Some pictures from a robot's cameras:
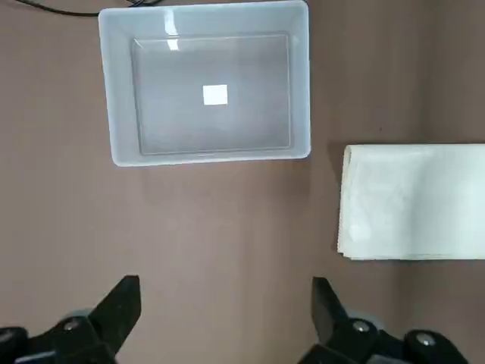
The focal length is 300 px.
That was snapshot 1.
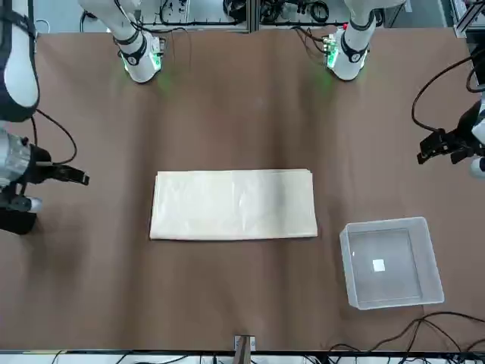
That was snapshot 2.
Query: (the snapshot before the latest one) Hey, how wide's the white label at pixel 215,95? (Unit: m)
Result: 0.047 metres
